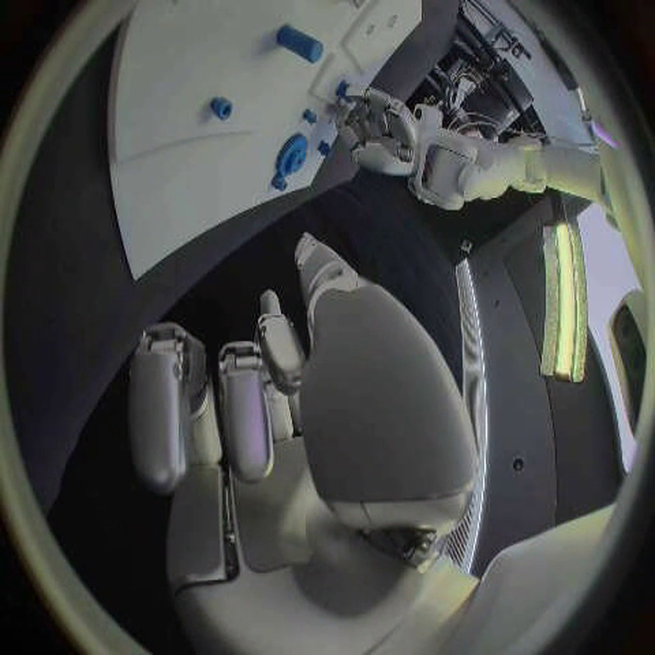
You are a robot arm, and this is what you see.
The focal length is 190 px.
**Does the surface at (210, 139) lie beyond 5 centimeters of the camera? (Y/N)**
Y

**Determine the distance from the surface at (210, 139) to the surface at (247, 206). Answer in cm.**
13.9 centimeters

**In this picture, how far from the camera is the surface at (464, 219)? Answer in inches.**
79.0 inches

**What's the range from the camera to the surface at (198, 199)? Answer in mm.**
154 millimeters

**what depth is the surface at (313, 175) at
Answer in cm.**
37.1 centimeters

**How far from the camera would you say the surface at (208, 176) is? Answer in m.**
0.143 meters

